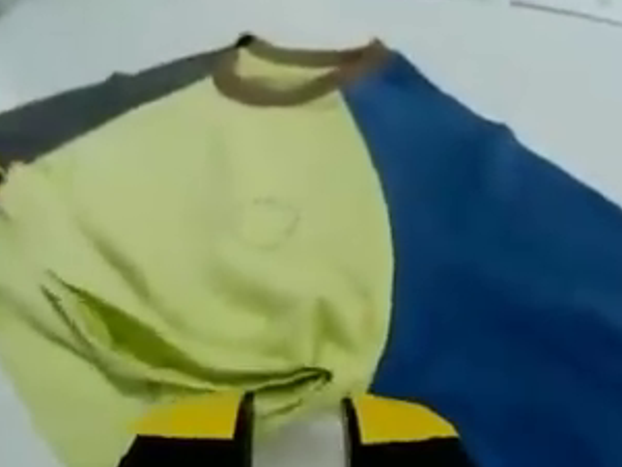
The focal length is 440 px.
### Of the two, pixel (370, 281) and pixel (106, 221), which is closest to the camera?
pixel (370, 281)

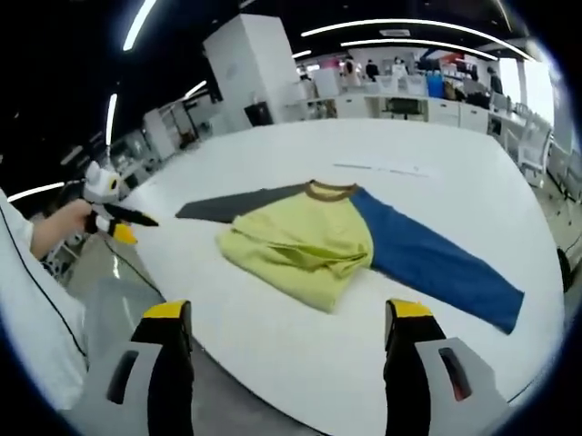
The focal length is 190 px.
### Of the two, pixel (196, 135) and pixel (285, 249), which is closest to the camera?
pixel (285, 249)

